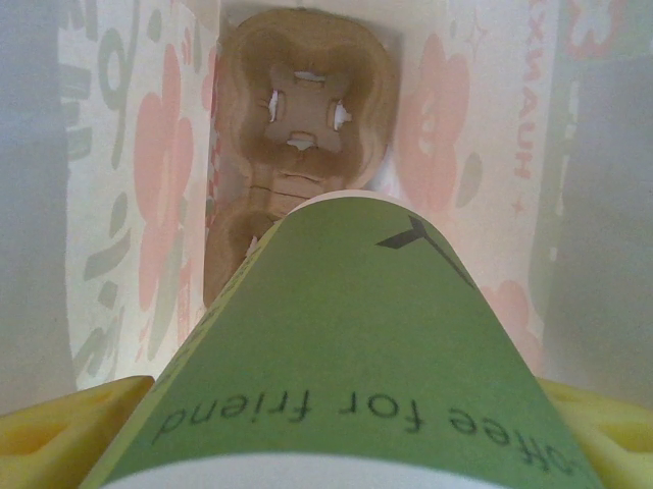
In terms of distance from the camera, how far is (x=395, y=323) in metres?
0.061

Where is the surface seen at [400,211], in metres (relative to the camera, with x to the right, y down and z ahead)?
(0.021, -0.009, 0.105)

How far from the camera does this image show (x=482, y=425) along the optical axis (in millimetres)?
47

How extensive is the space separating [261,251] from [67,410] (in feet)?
0.161

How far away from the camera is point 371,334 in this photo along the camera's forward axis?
2.29 inches

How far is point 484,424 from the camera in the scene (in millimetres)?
48

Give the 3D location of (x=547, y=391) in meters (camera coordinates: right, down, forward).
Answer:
(0.045, 0.029, 0.078)

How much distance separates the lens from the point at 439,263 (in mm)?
83

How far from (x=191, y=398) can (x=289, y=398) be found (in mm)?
15

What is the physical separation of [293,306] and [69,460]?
42 mm

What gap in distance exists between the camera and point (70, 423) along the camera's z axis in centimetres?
7.0

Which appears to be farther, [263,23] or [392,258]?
[263,23]

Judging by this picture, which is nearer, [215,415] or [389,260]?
[215,415]

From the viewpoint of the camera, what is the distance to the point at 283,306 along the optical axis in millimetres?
67

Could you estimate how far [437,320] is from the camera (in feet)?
0.206

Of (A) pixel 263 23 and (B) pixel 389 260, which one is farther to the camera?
(A) pixel 263 23

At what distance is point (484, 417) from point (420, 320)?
1.7cm

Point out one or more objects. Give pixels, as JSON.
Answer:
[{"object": "cardboard carrier", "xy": [301, 122]}]
